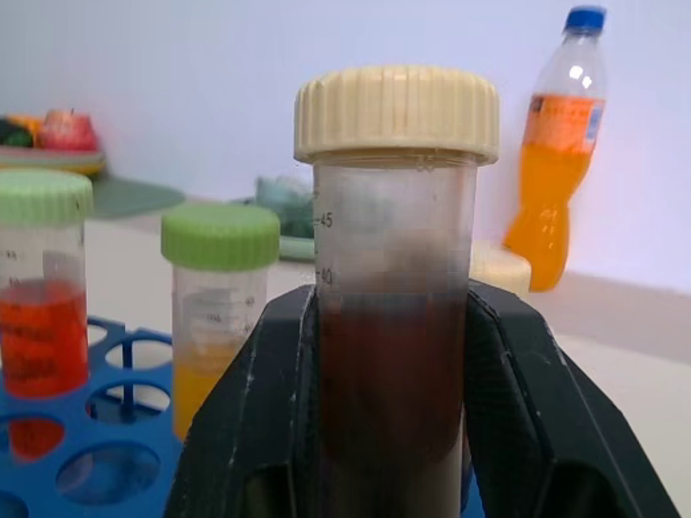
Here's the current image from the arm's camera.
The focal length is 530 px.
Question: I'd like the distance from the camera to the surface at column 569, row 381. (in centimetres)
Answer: It's about 6.5 cm away.

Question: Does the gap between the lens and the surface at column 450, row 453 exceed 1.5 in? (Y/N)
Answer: Y

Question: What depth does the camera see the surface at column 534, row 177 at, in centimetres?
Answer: It's 47.5 cm away.

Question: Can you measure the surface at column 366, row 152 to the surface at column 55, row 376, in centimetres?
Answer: Estimated: 14.9 cm.

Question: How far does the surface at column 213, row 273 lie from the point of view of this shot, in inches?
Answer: Depth: 5.5 in.

